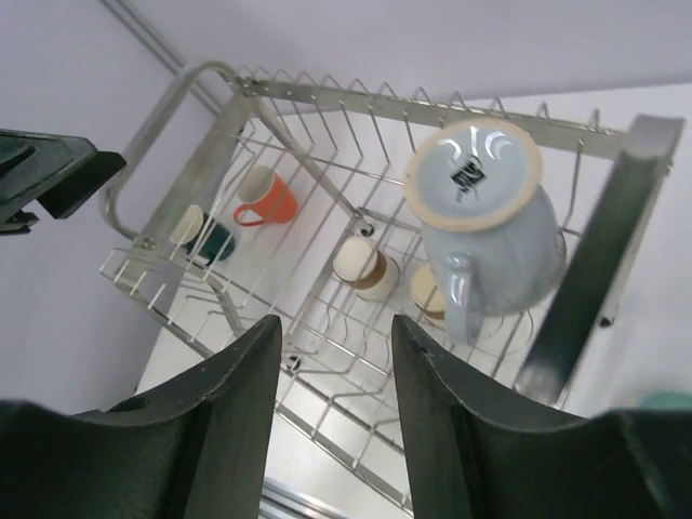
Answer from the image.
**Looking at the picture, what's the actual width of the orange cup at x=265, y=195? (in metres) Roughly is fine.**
Approximately 0.10 metres

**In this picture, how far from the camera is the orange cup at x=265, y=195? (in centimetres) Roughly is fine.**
Approximately 75 centimetres

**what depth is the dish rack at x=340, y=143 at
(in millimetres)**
Approximately 861 millimetres

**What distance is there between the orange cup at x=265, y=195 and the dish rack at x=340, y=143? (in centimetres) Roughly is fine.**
Approximately 21 centimetres

